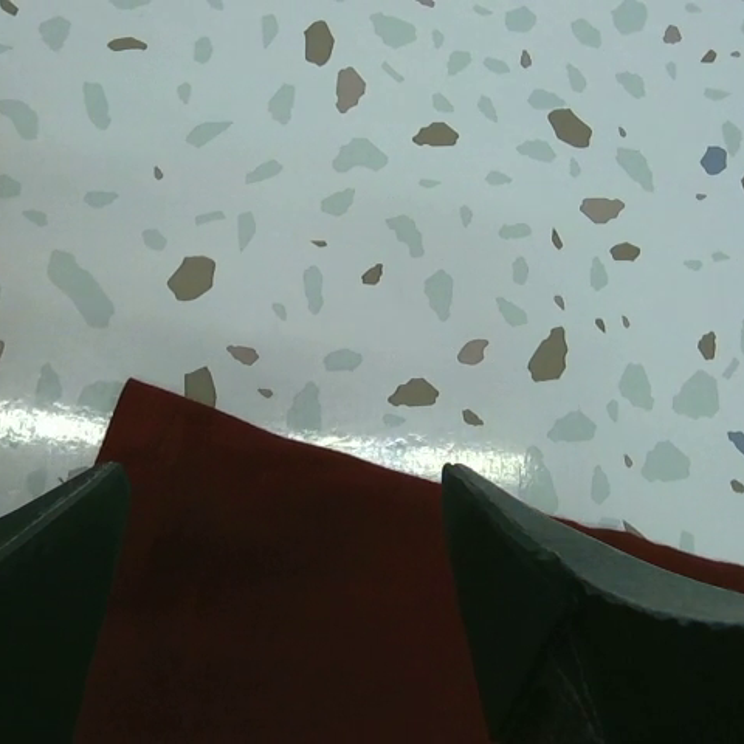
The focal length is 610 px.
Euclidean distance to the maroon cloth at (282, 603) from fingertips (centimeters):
7.2
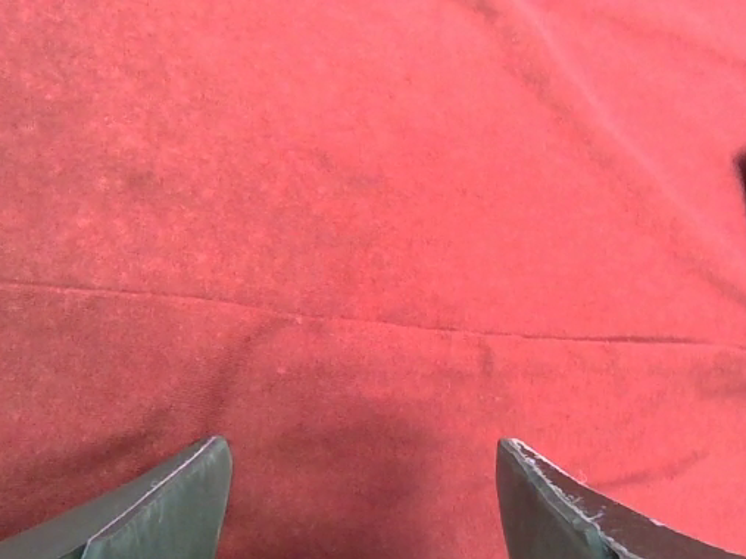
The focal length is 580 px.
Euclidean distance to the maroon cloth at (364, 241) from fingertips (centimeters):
6.6
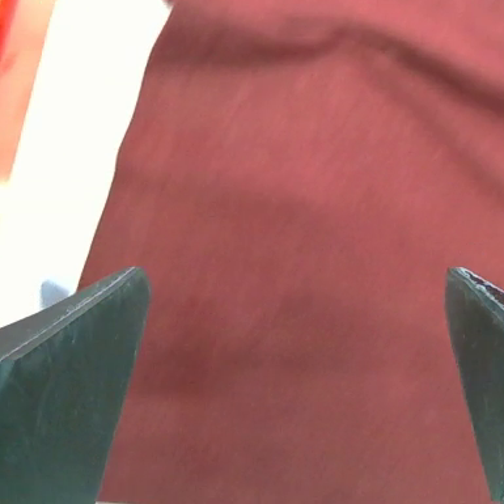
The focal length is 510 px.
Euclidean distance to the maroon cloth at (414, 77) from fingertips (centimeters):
13.3
